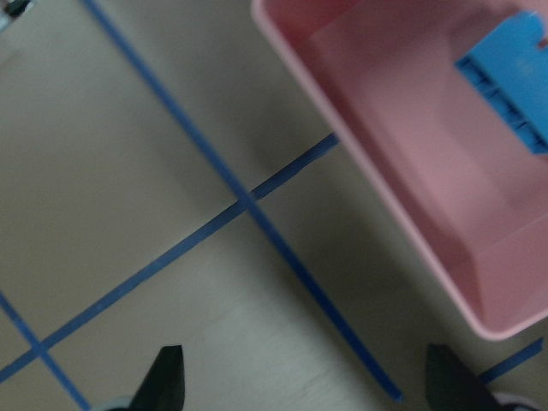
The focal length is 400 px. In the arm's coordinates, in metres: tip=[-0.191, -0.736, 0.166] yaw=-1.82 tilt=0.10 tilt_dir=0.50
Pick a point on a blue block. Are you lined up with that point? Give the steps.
Blue block: pixel (505, 66)
Where the gripper would land: (307, 266)
Offset right in the picture ≈ 0.141 m
Offset up in the picture ≈ 0.147 m
Picture right, in the arm's axes = (cos(yaw), sin(yaw)) = (cos(-1.82), sin(-1.82)) = (-0.247, -0.969)
Picture up, in the arm's axes = (-sin(yaw), cos(yaw)) = (0.969, -0.247)
Move = offset right * picture right + offset up * picture up = 0.141 * (-0.247, -0.969) + 0.147 * (0.969, -0.247) = (0.108, -0.173) m
Goal = tip + move = (-0.191, -0.736) + (0.108, -0.173) = (-0.083, -0.909) m
Distance to move = sqrt(0.108^2 + (-0.173)^2) = 0.204 m
Lined up (within 0.02 m)? 0.204 >= 0.02, so no
